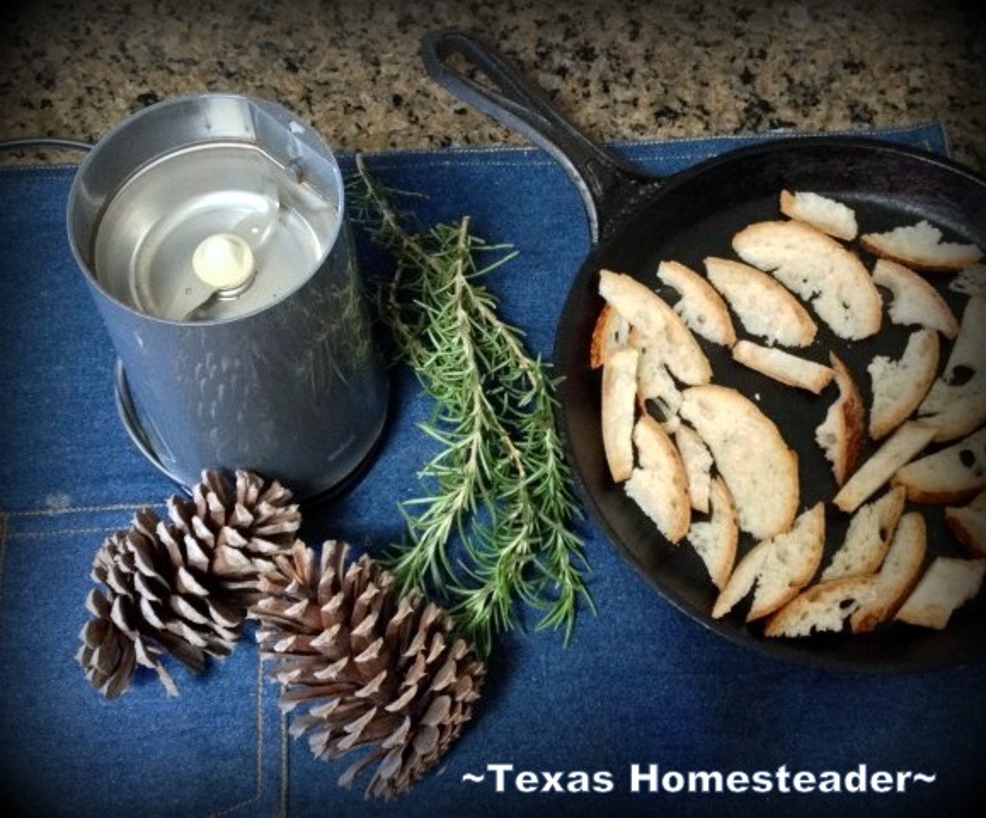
Query: The white knob inside grinder vs the toasted bread slice at column 816, row 273, which is nearer the lens?
Result: The white knob inside grinder is closer.
Query: Check whether the distance from the camera to the spot at column 269, row 86 is below 40 in. Answer yes or no.
Result: yes
Query: How much is the distance from the pine cone at column 366, row 665 to the white knob inside grinder at column 223, row 261?
Result: The distance is about 6.1 in.
